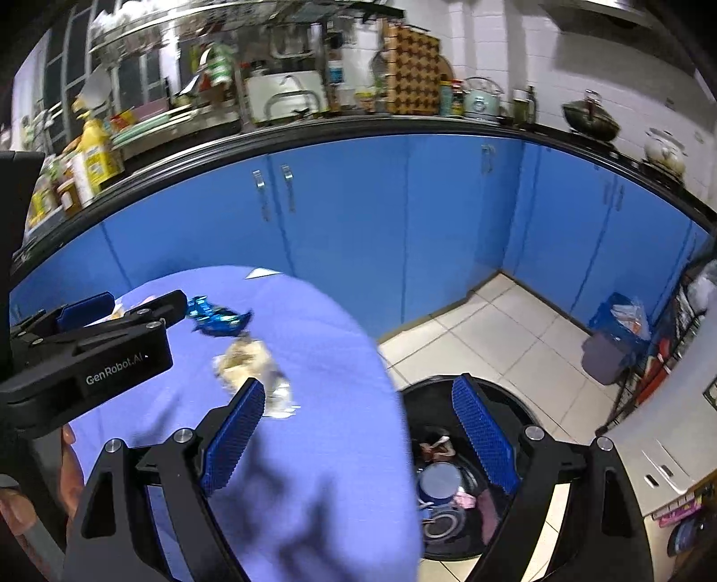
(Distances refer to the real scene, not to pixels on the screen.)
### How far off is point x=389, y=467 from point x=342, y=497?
0.043 metres.

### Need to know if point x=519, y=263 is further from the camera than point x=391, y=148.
Yes.

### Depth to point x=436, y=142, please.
0.684 metres.

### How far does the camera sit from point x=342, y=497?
0.165 metres.

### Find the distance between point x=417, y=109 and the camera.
1.014 metres.

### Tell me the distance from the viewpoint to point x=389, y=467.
0.182 metres.

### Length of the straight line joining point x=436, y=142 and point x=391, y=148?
0.167 metres.

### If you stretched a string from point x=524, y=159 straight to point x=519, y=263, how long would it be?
0.536 metres.

